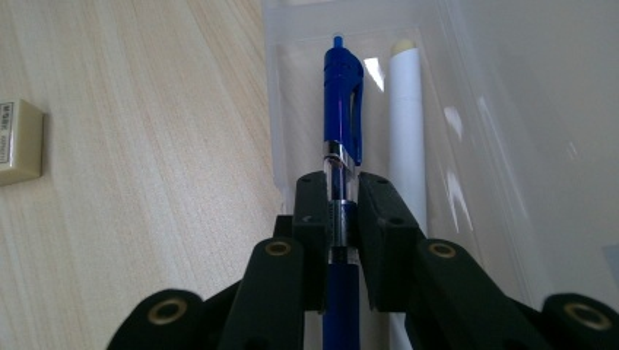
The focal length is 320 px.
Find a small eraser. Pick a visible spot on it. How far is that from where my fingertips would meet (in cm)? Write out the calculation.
Where the fingertips would meet: pixel (334, 193), depth ~ 11.2 cm
Small eraser: pixel (19, 114), depth ~ 12.8 cm
Ahead = object depth - fingertip depth = 12.8 - 11.2 = 1.6 cm
Right of the fingertips ~ -12.7 cm
Down from the fingertips ~ -3.1 cm
Distance = sqrt(ahead**2 + right**2 + down**2) = sqrt(1.6**2 + (-12.7)**2 + (-3.1)**2) = 13.2 cm
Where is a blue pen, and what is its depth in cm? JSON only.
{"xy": [342, 64], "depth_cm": 10.9}
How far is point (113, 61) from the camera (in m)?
0.149
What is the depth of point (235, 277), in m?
0.116
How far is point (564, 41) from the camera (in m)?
0.137
